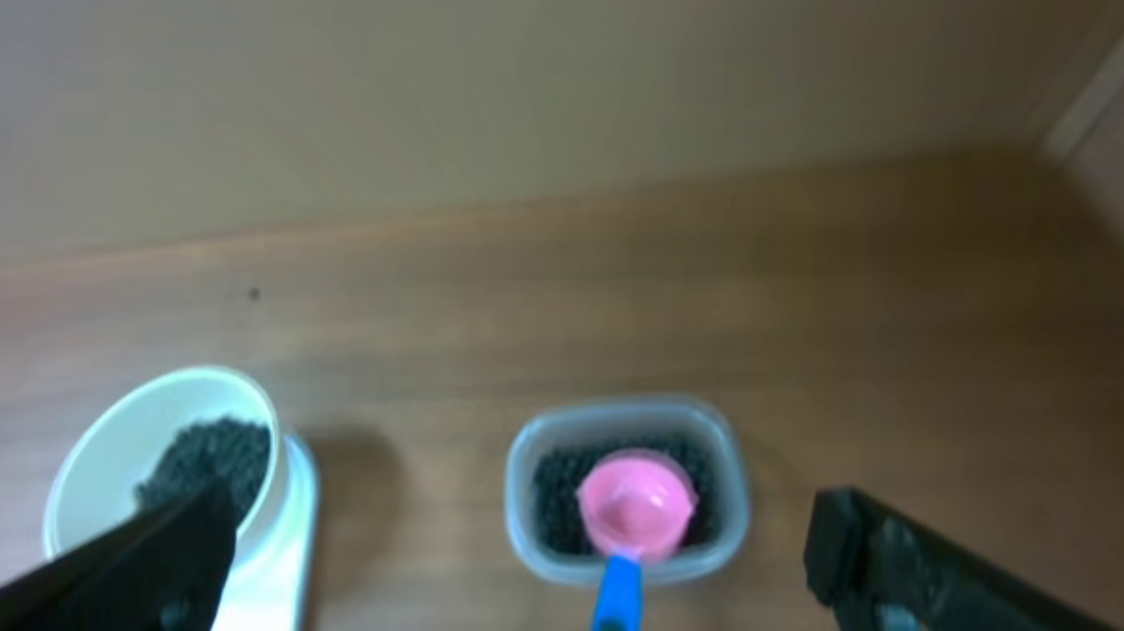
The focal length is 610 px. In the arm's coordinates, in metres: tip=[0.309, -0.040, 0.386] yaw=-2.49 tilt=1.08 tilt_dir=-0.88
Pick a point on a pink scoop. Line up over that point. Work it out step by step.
Pink scoop: pixel (636, 491)
Going straight down, the gripper lands: below the image
Gap right in the image ≈ 0.045 m
Gap up in the image ≈ 0.125 m
Image right, in the arm's axes = (cos(yaw), sin(yaw)) = (cos(-2.49), sin(-2.49)) = (-0.795, -0.606)
Image up, in the arm's axes = (-sin(yaw), cos(yaw)) = (0.606, -0.795)
Move = gap right × image right + gap up × image up = 0.045 × (-0.795, -0.606) + 0.125 × (0.606, -0.795) = (0.040, -0.127) m
Target = tip + move = (0.309, -0.040) + (0.040, -0.127) = (0.349, -0.167) m
Distance to move = √(0.040² + (-0.127)²) = 0.133 m
Lined up already (within 0.02 m)? 0.133 ≥ 0.02, so no
